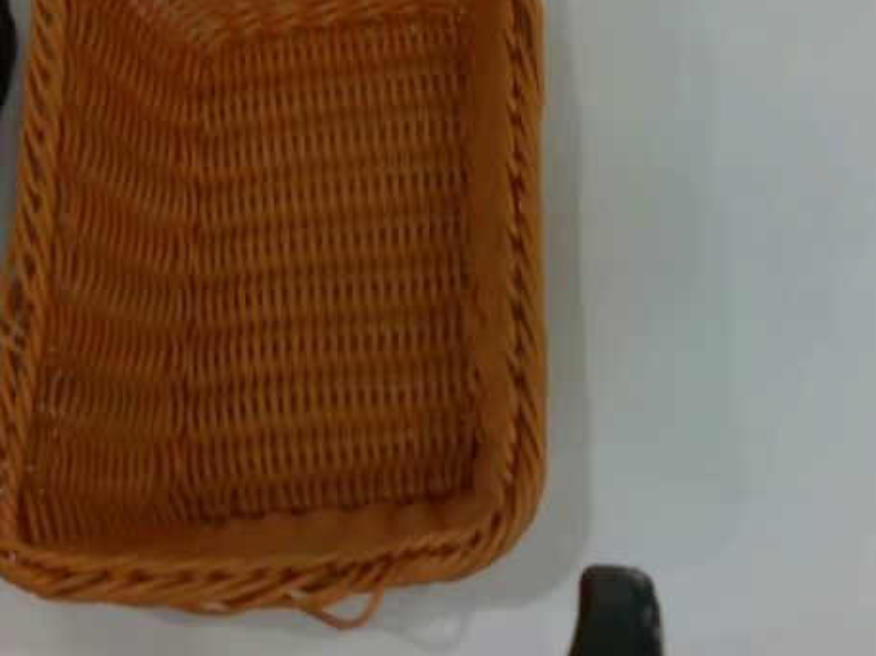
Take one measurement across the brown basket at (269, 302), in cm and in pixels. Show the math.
Real span: about 19.5 cm
Opposite edges: (12, 240), (539, 240)
Span in the image = 539 - 12 = 527 px
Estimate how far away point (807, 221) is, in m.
0.471
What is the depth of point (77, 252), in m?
0.445
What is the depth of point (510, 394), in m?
0.374
